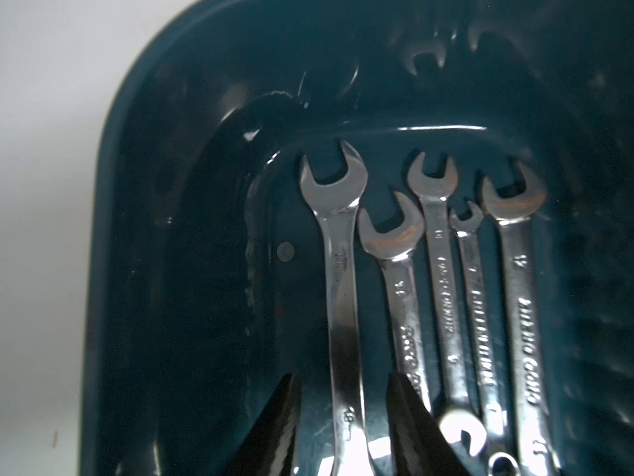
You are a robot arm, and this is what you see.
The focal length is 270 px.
Relative to the jaws, the side-to-side position of the long wrench at x=501, y=460 is 7 centimetres to the right.
To line the gripper up with the big wrench at x=512, y=212, it needs to move 7 centimetres to the right.
Counting only the direction the gripper points, the big wrench at x=512, y=212 is ahead of the jaw tips by 5 centimetres.
